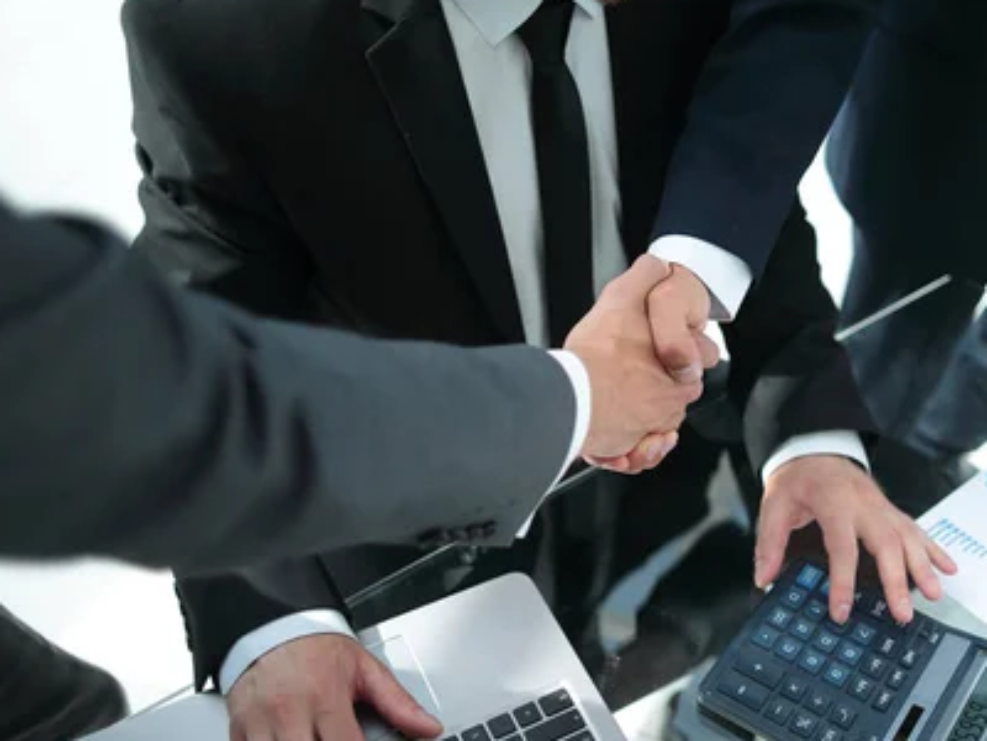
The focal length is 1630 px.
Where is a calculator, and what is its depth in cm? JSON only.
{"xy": [872, 695], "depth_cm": 109.9}
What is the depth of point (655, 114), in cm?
133.8
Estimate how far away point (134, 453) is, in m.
0.790
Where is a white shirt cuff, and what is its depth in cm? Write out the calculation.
Location: (578, 416)
Opposite edges: (524, 537), (581, 361)
Apparent size = sqrt((581 - 524)^2 + (537 - 361)^2) = 185 px
Real size: about 11.5 cm
Depth = focal length * real size / apparent size = 1630 * 11.5 / 185 = 101.3 cm
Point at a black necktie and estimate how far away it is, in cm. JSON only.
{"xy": [561, 169], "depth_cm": 125.6}
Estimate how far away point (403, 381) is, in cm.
89.1
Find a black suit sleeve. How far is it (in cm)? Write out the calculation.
Location: (206, 188)
Opposite edges: (122, 8), (270, 317)
Apparent size = sqrt((270 - 122)^2 + (317 - 8)^2) = 343 px
Real size: about 25.1 cm
Depth = focal length * real size / apparent size = 1630 * 25.1 / 343 = 119.3 cm
